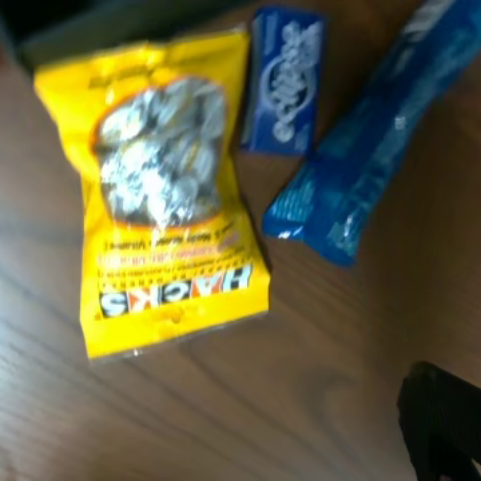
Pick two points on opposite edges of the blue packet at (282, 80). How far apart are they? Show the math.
Physical span ≈ 4.0 cm
Opposite edges: (248, 77), (319, 84)
Apparent span = sqrt((319 - 248)^2 + (84 - 77)^2) = 71 px
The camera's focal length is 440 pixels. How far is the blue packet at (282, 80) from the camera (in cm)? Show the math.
Depth = focal length * physical span / apparent span = 440 * 4.0 / 71 = 24.8 cm
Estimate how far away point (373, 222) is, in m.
0.282
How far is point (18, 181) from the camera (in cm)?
24.1
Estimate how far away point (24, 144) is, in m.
0.239
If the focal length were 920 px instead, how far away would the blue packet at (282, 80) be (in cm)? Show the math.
Depth = focal length * physical span / apparent span = 920 * 4.0 / 71 = 51.8 cm
